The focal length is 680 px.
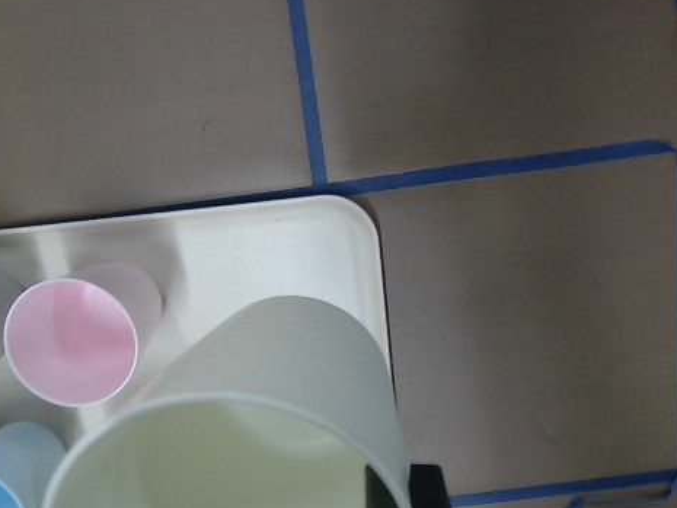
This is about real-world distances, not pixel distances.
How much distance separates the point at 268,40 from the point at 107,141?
0.410 feet

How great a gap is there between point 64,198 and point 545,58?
327mm

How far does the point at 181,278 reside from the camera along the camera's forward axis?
0.464 metres

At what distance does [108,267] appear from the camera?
0.436 meters

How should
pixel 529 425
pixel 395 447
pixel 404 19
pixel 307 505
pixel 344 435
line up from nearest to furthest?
pixel 344 435, pixel 395 447, pixel 307 505, pixel 404 19, pixel 529 425

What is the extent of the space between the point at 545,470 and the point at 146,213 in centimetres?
33.7

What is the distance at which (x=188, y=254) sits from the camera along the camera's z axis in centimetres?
46.0

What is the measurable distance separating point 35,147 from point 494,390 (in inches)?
13.86

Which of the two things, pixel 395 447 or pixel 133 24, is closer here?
pixel 395 447

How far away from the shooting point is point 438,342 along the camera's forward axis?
0.470 meters

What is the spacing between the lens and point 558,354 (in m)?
0.468

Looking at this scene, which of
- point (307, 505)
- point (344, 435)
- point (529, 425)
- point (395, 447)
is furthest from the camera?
point (529, 425)

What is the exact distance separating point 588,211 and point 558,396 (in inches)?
5.25

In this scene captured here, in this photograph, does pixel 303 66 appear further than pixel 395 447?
Yes

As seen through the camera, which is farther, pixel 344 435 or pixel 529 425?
pixel 529 425

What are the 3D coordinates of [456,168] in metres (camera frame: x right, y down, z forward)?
(0.078, -0.057, 0.443)

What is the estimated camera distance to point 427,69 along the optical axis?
430mm

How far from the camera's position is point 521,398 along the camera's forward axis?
1.562 ft

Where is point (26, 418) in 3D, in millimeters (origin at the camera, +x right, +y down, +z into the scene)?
(-222, 118, 488)

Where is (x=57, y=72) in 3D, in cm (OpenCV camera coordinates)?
(-17.9, -11.6, 43.9)

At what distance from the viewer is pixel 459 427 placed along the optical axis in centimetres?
48.2

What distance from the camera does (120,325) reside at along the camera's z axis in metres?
0.460

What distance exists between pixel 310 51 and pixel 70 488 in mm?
337
